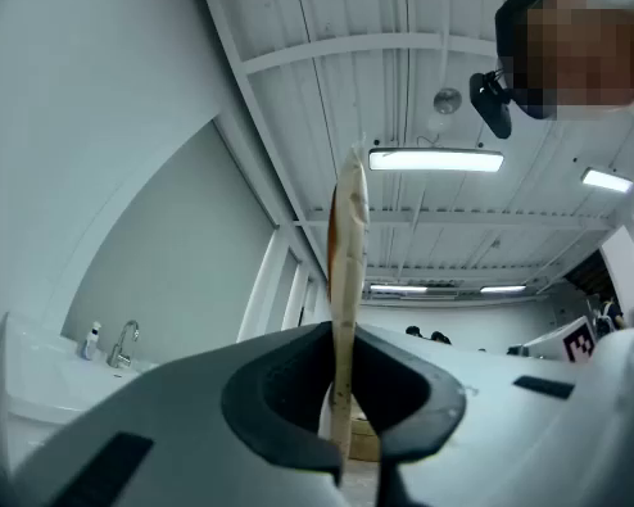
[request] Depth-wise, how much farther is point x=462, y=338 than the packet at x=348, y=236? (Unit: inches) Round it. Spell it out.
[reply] one hundred forty-eight inches
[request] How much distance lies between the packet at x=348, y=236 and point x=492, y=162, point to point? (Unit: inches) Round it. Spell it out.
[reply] seventy-four inches
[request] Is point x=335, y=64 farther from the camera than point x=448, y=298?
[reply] no
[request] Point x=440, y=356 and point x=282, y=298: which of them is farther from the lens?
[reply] point x=282, y=298
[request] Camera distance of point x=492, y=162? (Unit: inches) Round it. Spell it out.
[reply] forty-four inches
